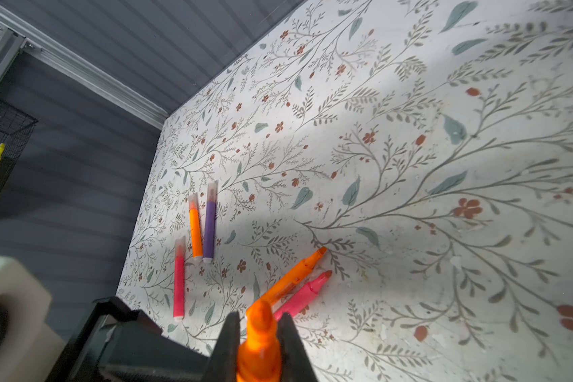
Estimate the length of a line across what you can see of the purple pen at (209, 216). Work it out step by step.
Real span ≈ 13.3 cm
Edge pixels: (207, 262), (212, 182)
Span in pixels = √((212 − 207)² + (262 − 182)²) = 80 px
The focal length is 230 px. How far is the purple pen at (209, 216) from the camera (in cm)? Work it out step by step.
Distance = focal length × real span ÷ span in pixels = 230 × 13.3 ÷ 80 = 38.2 cm
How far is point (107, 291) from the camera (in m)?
0.61
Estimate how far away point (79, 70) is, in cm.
63.1
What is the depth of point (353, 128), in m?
0.26
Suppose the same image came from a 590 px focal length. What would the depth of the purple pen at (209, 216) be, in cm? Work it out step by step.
Distance = focal length × real span ÷ span in pixels = 590 × 13.3 ÷ 80 = 98.1 cm
